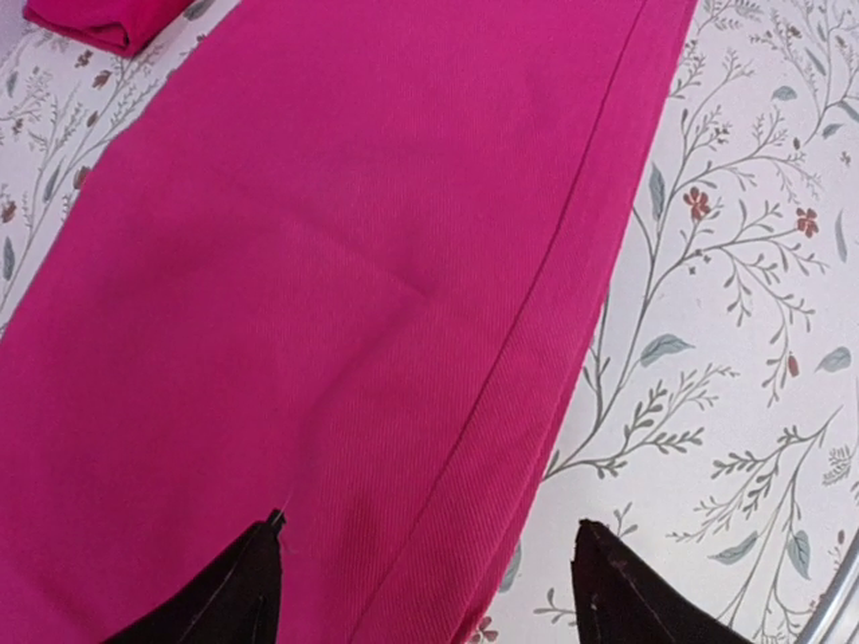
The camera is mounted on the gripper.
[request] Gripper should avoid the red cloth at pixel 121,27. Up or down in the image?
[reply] down
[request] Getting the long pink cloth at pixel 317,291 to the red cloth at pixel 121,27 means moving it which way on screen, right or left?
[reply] left
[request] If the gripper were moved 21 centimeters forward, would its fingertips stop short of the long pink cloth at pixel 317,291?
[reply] no
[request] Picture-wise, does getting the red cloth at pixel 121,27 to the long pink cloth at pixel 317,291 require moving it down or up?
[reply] down
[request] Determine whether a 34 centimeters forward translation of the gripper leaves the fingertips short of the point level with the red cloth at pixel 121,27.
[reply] no
